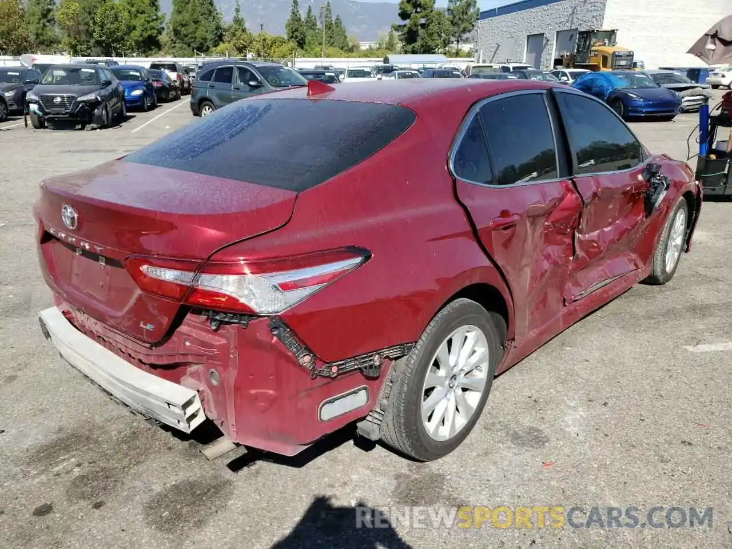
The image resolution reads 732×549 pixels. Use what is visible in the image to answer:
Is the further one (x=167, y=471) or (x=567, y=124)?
(x=567, y=124)

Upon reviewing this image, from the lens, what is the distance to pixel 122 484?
2734 millimetres

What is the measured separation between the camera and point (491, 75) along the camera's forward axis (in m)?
22.9

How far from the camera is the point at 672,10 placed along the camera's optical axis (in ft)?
146

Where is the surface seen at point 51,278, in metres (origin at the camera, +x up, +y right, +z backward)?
(-0.02, -1.51, -2.95)

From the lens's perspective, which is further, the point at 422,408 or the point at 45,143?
the point at 45,143

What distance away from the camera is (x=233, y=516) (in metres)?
2.54

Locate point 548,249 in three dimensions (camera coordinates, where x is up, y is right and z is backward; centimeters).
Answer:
(13, 98, -330)

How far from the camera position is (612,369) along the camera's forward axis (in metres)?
3.80

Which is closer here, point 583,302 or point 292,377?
point 292,377

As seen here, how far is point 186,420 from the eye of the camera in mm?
2324

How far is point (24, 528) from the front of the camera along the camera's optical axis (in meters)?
2.47

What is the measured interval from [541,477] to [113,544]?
183 cm

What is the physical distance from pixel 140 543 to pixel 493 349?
1.75m

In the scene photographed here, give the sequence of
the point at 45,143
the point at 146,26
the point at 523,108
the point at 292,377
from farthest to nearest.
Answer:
1. the point at 146,26
2. the point at 45,143
3. the point at 523,108
4. the point at 292,377

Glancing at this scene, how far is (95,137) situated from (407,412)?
15040 mm

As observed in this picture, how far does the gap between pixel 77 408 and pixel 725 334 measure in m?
4.20

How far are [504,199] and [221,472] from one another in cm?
184

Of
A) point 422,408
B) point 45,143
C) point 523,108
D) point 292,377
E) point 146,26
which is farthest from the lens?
point 146,26

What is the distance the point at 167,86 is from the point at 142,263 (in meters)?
27.6

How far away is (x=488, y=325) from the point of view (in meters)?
2.92

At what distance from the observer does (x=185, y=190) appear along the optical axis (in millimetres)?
2520

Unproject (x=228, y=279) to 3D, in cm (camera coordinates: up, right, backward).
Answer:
(-2, -47, -211)
